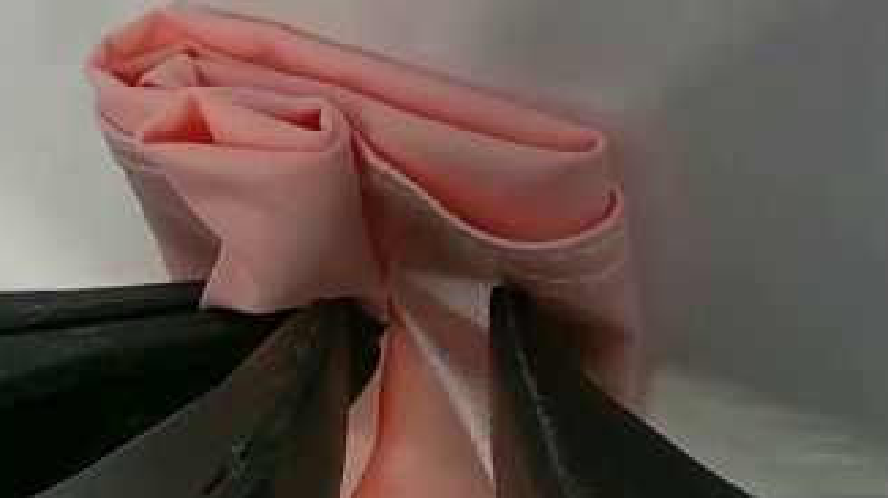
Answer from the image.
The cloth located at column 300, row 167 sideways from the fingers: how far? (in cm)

left 1.4

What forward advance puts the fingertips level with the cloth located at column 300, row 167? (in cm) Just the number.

0.9

